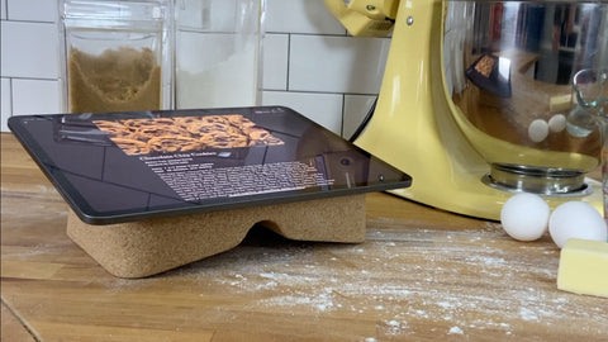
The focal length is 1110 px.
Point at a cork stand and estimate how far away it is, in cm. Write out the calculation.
Position in the image: (212, 233)
Endpoints: (82, 248), (364, 213)
Size in the image = sqrt((364 - 82)^2 + (248 - 213)^2) = 284 px
Real size ≈ 21.1 cm
Distance = focal length * real size / size in the image = 1110 * 21.1 / 284 = 82.5 cm
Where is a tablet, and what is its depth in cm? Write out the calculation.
Position in the image: (195, 160)
Endpoints: (32, 156), (408, 179)
Size in the image = sqrt((408 - 32)^2 + (179 - 156)^2) = 377 px
Real size ≈ 29.2 cm
Distance = focal length * real size / size in the image = 1110 * 29.2 / 377 = 86.0 cm
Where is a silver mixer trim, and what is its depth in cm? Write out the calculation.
Position in the image: (537, 180)
Endpoints: (485, 175), (590, 188)
Size in the image = sqrt((590 - 485)^2 + (188 - 175)^2) = 106 px
Real size ≈ 9.7 cm
Distance = focal length * real size / size in the image = 1110 * 9.7 / 106 = 101.6 cm
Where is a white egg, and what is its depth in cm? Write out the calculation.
Position in the image: (525, 217)
Endpoints: (500, 221), (550, 212)
Size in the image = sqrt((550 - 500)^2 + (221 - 212)^2) = 51 px
Real size ≈ 4.2 cm
Distance = focal length * real size / size in the image = 1110 * 4.2 / 51 = 91.4 cm
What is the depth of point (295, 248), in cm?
89.0
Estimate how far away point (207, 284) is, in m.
0.812
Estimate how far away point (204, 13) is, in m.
1.111
